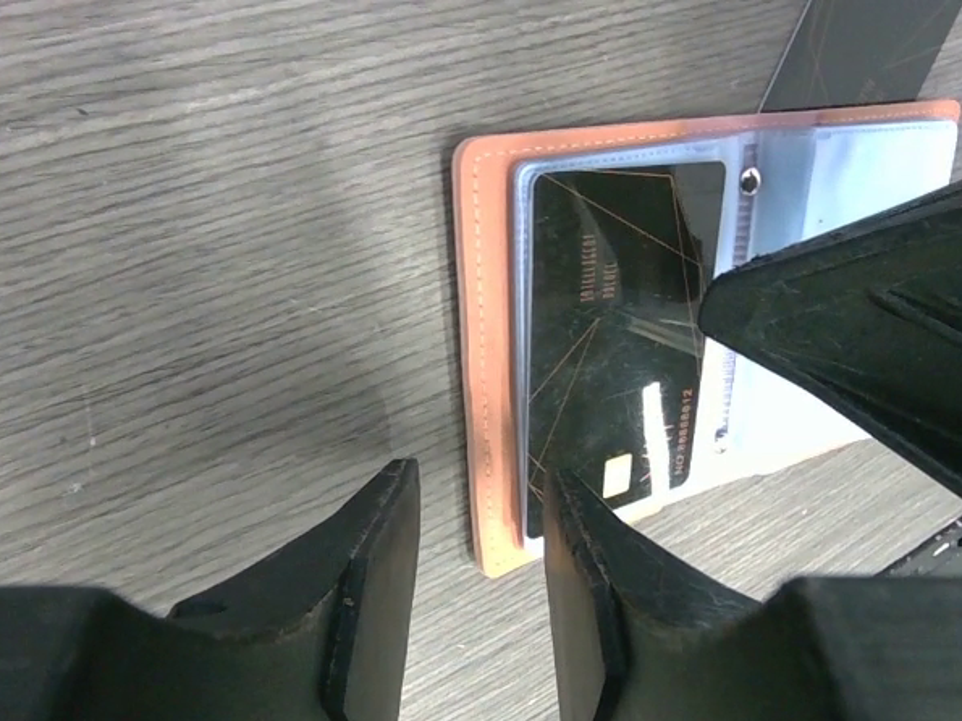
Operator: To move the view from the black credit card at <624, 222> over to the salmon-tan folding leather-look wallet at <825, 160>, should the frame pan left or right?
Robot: right
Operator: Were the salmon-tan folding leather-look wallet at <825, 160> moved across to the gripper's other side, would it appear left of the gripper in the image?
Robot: yes
